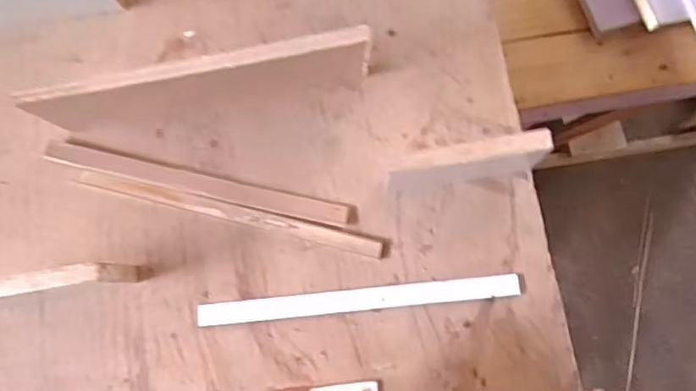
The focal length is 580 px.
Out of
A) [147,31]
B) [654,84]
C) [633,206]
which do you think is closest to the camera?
[147,31]

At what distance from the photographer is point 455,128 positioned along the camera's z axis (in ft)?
1.936

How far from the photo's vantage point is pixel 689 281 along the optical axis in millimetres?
1229

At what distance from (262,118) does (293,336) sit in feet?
0.725

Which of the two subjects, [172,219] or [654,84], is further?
[654,84]

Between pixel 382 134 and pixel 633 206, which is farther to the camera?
pixel 633 206

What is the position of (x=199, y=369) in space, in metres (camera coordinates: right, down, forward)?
(-0.143, 0.167, 0.559)

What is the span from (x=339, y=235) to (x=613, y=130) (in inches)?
32.46

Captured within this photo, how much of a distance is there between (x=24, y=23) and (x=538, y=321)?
610mm

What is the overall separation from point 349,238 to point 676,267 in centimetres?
96.8

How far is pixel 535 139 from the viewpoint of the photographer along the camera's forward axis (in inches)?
20.02

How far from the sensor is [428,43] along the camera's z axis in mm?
609

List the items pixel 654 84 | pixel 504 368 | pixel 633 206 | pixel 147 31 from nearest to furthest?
pixel 504 368 → pixel 147 31 → pixel 654 84 → pixel 633 206

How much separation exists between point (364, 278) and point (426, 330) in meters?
0.077

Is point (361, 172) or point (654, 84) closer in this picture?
point (361, 172)

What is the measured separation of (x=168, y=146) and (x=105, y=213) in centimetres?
9.1

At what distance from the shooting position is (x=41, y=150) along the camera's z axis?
0.590 meters

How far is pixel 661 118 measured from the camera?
1222 millimetres

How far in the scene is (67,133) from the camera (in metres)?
0.596

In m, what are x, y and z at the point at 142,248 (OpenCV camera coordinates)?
(-0.203, 0.052, 0.576)

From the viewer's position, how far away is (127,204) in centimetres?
58.3

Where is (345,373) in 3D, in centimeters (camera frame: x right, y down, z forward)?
(-0.2, 17.0, 55.5)

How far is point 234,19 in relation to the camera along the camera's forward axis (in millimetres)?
624
